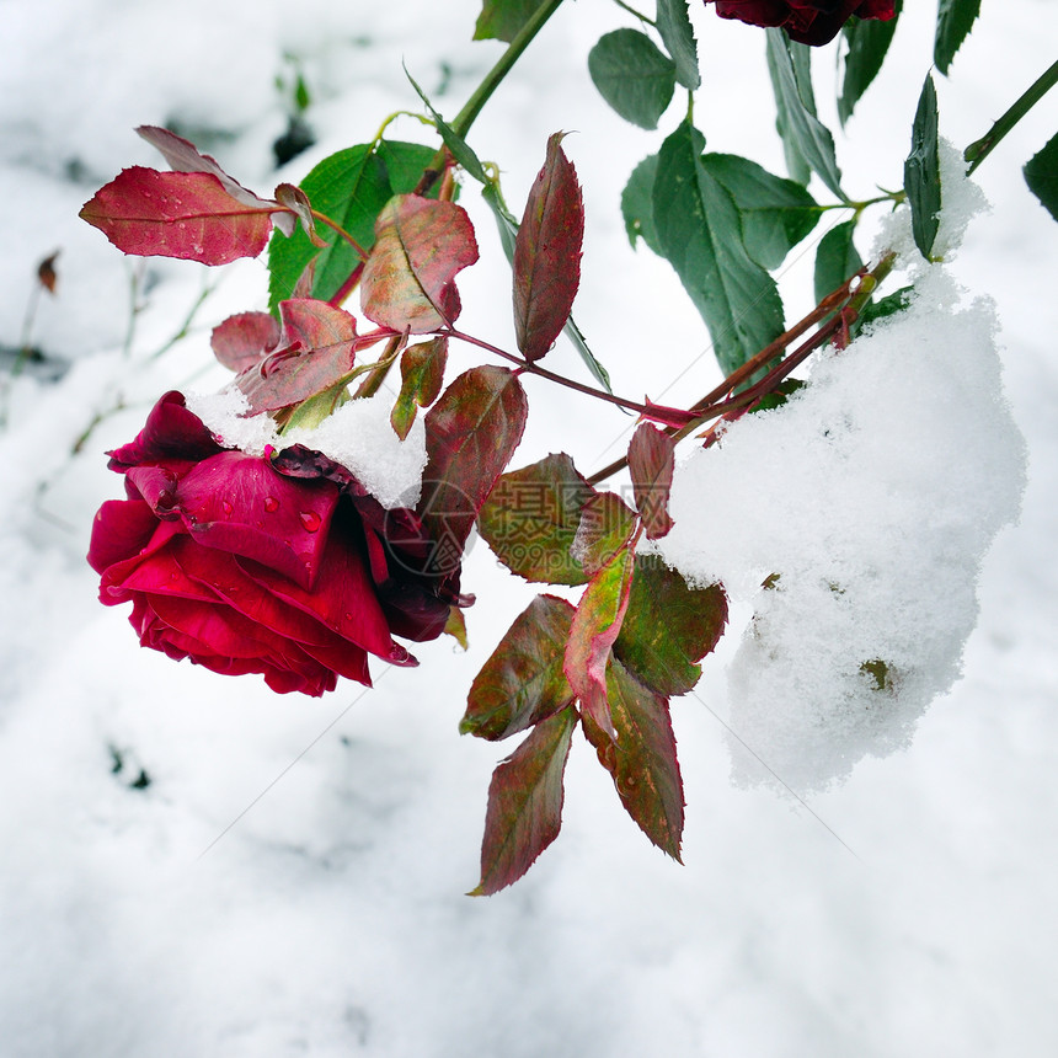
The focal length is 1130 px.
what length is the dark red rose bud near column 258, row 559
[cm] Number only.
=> 7.9
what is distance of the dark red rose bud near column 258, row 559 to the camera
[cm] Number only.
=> 23.6
